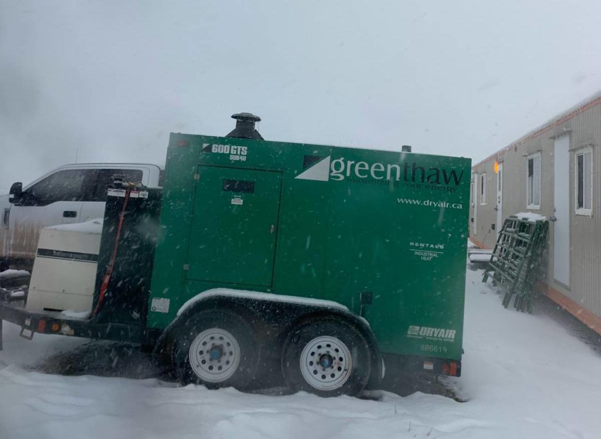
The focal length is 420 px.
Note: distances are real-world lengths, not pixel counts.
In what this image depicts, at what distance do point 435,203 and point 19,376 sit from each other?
4.74 m

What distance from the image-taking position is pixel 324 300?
15.2 ft

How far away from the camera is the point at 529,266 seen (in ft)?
28.8

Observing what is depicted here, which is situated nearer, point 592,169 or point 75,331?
point 75,331

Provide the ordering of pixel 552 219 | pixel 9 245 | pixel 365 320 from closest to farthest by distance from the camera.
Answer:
pixel 365 320 < pixel 9 245 < pixel 552 219

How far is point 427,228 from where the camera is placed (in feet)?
15.2

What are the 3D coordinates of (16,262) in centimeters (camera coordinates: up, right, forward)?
(-69, -461, 688)

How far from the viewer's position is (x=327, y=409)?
4.10 meters

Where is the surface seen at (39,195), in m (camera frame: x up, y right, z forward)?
(0.39, -4.32, 7.04)

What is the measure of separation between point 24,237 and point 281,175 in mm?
4954

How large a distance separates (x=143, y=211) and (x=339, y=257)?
233 cm

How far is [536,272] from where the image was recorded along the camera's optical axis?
8.86 metres

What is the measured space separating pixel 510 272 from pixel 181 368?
7.81 m

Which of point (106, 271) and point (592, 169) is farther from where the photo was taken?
point (592, 169)

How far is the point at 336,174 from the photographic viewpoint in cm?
471

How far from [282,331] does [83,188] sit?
444 centimetres

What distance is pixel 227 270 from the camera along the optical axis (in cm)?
470

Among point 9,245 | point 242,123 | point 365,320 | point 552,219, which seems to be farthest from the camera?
point 552,219

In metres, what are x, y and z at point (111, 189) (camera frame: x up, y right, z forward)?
(0.34, -2.15, 4.84)

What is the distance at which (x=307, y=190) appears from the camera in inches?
186

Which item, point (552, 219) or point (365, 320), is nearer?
point (365, 320)

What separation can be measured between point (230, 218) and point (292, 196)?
2.39ft

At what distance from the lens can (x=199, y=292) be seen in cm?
471
